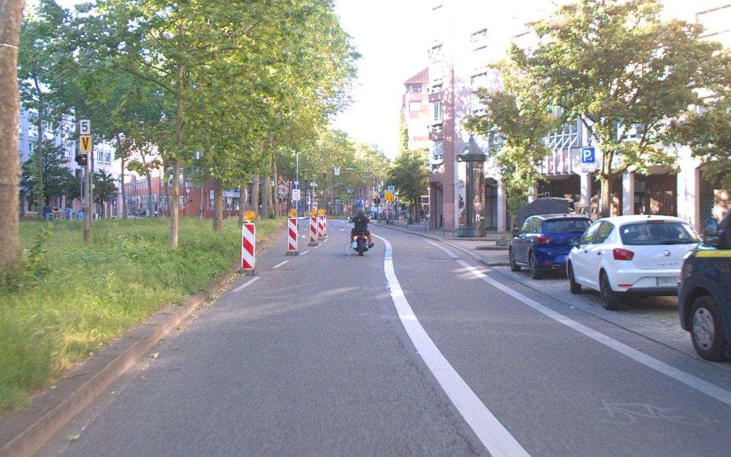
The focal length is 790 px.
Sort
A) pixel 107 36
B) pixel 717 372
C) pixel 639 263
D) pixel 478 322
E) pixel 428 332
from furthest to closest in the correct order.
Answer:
1. pixel 107 36
2. pixel 639 263
3. pixel 478 322
4. pixel 428 332
5. pixel 717 372

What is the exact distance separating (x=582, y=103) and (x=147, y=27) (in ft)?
42.5

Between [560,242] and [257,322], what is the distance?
9425 millimetres

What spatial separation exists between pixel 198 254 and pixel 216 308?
534 centimetres

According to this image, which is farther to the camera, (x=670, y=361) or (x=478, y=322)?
(x=478, y=322)

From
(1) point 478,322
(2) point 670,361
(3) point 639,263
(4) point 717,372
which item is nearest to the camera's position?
(4) point 717,372

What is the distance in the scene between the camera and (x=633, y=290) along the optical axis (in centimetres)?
1245

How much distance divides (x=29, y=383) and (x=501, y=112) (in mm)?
28434

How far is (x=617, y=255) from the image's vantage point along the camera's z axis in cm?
1271

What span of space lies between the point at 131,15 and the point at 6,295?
32.9 feet

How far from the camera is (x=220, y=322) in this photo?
10.5 meters

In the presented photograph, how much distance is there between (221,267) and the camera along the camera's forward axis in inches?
663

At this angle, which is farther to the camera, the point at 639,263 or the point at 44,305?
the point at 639,263

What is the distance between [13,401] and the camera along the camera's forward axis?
535 centimetres

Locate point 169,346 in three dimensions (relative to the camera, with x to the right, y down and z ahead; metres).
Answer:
(-2.17, 1.25, 8.75)

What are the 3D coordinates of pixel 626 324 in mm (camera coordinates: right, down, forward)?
(3695, 1299, 11405)

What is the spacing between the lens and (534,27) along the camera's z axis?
23.1 metres

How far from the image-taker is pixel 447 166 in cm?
5627

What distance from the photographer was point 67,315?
787cm

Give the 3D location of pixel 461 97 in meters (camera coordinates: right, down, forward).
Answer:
(6.64, -8.56, 54.58)

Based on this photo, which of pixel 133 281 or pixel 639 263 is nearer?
pixel 133 281

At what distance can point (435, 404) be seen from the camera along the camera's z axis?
6390 millimetres

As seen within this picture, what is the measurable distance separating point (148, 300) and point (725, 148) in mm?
24977
